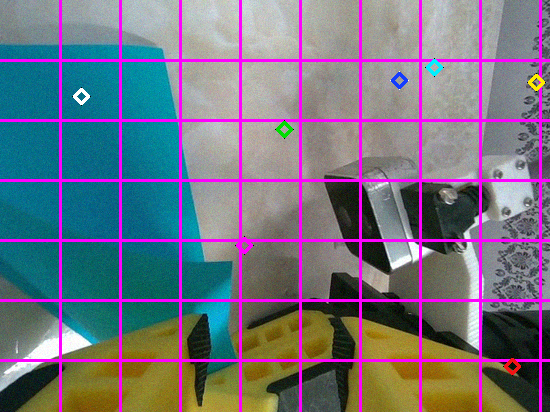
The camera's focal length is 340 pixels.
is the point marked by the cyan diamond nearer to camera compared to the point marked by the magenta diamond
No

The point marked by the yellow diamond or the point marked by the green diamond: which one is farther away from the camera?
The point marked by the yellow diamond

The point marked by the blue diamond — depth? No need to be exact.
Approx. 25 cm

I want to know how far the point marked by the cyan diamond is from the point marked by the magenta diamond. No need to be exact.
Approx. 27 cm

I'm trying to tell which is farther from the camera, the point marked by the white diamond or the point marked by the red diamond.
The point marked by the red diamond

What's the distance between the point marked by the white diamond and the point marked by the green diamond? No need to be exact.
Approx. 9 cm

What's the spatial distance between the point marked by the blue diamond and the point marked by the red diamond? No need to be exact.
Approx. 20 cm

